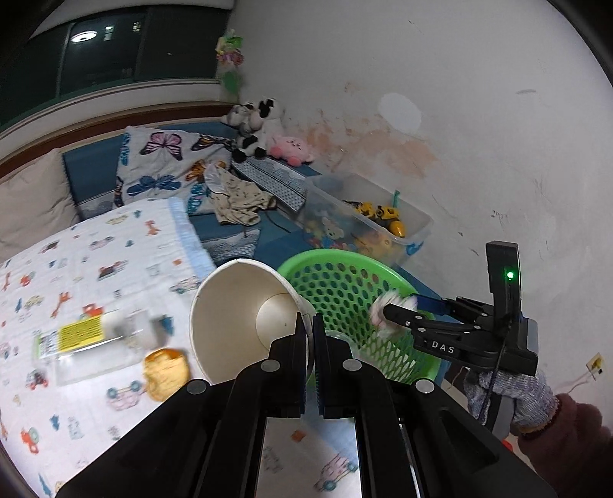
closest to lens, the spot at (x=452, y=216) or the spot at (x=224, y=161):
the spot at (x=452, y=216)
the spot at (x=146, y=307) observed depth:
24.6 centimetres
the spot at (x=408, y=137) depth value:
74.9 centimetres
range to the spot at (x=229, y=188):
98.8 centimetres
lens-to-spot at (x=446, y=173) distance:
69.8 centimetres
